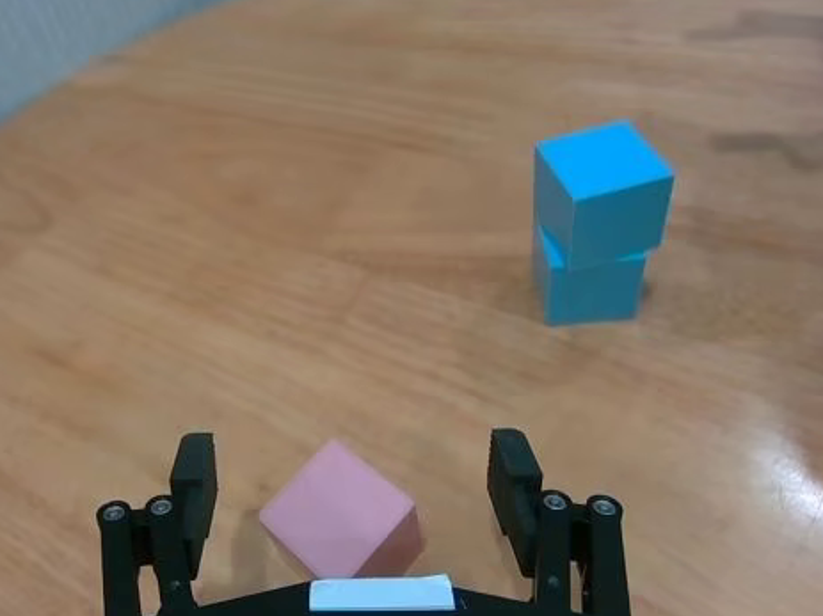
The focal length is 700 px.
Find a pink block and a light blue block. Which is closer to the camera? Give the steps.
Pink block: at (342, 519), depth ≈ 17.8 cm
Light blue block: at (603, 183), depth ≈ 20.2 cm
Depths: 17.8 < 20.2
Closer to the camera: pink block
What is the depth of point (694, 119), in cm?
30.1
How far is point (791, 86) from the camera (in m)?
0.30
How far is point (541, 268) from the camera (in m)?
0.24
